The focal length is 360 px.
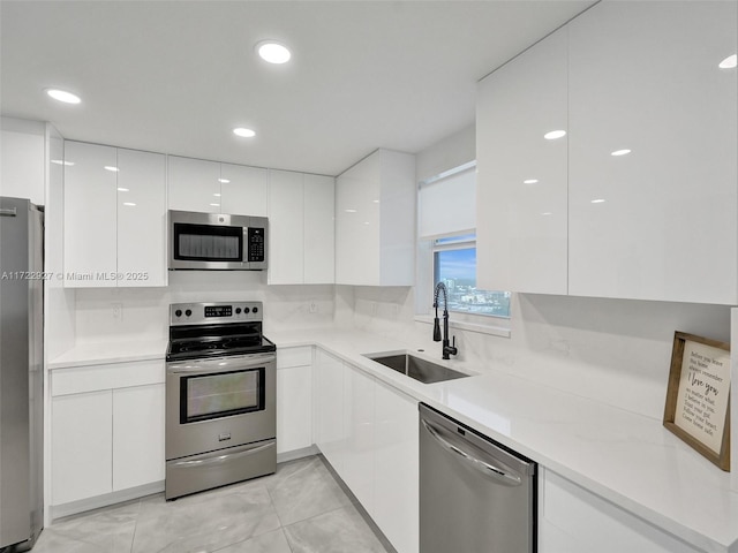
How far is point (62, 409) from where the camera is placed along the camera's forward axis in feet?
7.11

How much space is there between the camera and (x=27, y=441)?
1949mm

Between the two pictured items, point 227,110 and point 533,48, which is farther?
point 227,110

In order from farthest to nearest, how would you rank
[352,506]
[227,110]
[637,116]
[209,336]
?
[209,336]
[352,506]
[227,110]
[637,116]

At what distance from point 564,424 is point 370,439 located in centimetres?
109

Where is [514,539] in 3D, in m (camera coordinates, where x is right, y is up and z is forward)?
(0.46, -0.83, 1.13)

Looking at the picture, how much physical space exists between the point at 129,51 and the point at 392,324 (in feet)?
7.54

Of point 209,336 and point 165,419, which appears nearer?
point 165,419

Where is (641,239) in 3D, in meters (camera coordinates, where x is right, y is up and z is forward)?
(0.81, 0.11, 1.07)

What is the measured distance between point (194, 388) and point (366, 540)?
1.44m

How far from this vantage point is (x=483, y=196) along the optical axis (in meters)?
1.65

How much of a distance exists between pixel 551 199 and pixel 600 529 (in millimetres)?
1030

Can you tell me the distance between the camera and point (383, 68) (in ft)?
5.12

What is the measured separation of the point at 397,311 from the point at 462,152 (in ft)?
4.25

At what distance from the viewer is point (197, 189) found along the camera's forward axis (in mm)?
2801

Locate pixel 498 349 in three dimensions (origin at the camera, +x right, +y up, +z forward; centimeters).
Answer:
(71, -40, 197)

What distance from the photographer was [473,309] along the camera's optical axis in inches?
89.8

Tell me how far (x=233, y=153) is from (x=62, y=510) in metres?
2.56

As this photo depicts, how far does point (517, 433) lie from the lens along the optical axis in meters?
1.19

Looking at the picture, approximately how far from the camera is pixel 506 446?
1.18 m

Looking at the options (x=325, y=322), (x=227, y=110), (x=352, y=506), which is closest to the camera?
(x=227, y=110)

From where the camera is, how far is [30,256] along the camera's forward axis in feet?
6.42

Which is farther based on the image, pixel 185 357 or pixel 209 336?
pixel 209 336
